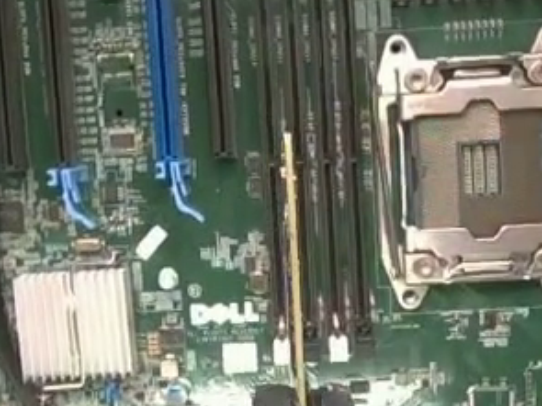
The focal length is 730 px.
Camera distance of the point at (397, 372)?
11.2 in.
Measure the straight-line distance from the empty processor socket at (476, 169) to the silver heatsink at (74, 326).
6.5 in.
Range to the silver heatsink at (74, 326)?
11.0 in.
